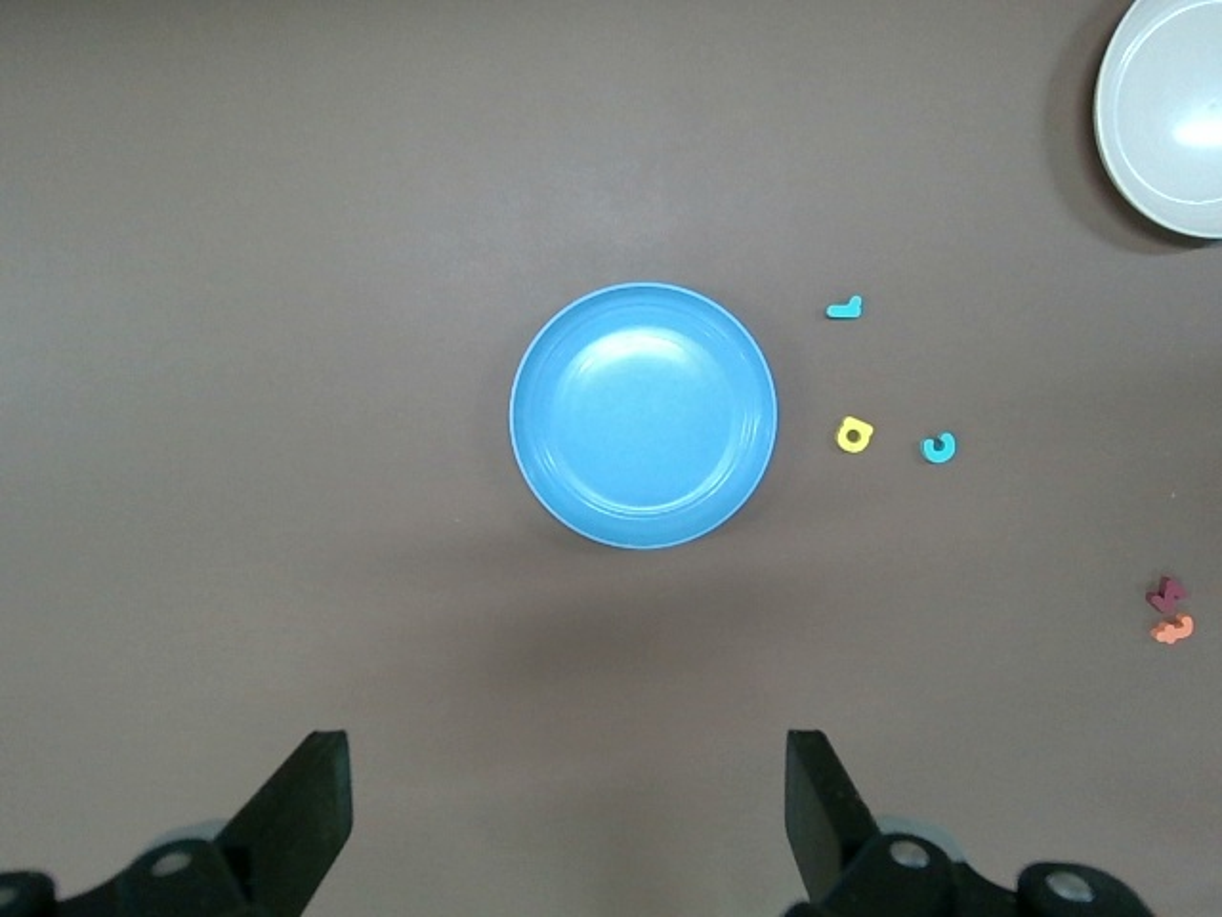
Q: How far away does the blue plate sit from the point where this was shot, in cm? Answer in JSON.
A: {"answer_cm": 56.3}
Q: width of the blue plate, in cm? Answer in JSON.
A: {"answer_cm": 19.7}
